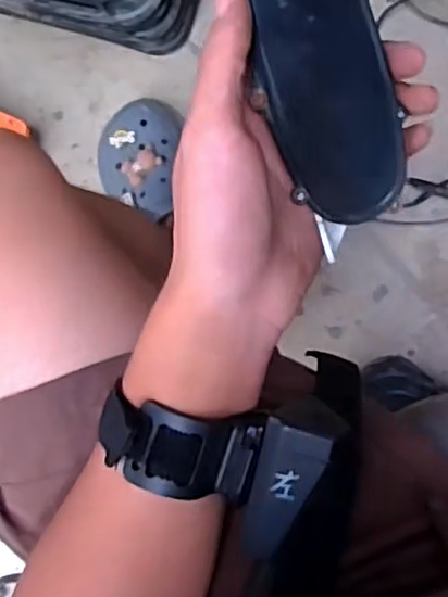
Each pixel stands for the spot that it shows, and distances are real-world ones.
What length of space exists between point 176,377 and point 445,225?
0.51 meters

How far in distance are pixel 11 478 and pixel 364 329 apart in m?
0.47

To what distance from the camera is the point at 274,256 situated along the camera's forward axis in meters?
0.29

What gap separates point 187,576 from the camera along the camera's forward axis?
31.6 cm

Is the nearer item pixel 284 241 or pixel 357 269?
pixel 284 241

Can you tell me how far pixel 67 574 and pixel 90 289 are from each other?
0.438 feet

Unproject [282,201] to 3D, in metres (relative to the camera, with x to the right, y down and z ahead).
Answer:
(0.026, -0.043, 0.304)

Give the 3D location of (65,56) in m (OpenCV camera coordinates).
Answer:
(-0.182, -0.281, 0.814)

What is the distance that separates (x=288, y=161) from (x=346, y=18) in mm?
61

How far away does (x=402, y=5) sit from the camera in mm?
722

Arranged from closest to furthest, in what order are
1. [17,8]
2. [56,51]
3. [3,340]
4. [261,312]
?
[261,312], [3,340], [17,8], [56,51]

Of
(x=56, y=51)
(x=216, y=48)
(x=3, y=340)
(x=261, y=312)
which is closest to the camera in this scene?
(x=216, y=48)

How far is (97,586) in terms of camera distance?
0.30m

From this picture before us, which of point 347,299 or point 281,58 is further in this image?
point 347,299

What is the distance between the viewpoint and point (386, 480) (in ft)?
1.34

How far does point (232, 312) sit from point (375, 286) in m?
0.49

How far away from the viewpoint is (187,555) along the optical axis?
314 mm

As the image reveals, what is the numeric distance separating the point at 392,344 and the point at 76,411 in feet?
1.56

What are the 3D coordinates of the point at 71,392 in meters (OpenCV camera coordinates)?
(-0.074, 0.045, 0.344)

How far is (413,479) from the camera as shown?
0.41 m

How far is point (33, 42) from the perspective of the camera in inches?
32.00

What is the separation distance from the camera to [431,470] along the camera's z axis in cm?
42.5

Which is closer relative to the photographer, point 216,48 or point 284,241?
point 216,48
